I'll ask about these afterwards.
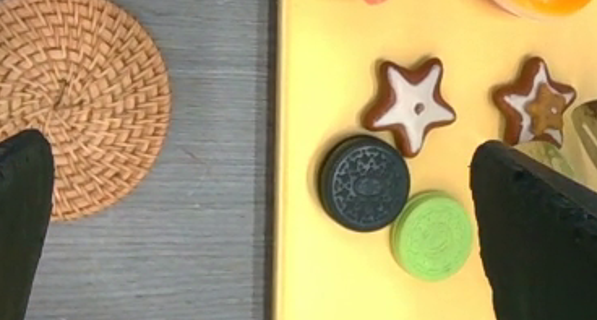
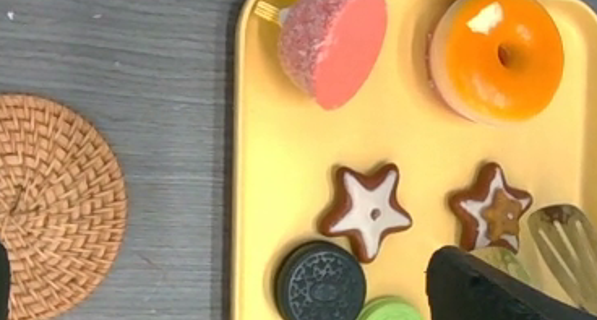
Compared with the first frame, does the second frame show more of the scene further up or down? up
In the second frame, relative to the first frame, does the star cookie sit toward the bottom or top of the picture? bottom
